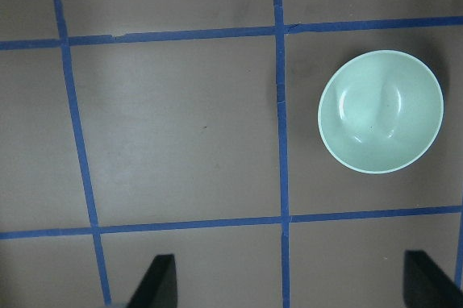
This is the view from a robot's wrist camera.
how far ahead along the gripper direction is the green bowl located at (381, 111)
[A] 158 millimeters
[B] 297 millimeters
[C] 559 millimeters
B
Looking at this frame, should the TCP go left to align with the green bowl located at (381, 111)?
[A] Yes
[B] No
B
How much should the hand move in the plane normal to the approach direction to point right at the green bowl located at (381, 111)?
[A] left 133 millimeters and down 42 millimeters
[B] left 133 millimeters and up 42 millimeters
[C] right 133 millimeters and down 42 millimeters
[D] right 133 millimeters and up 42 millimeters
D
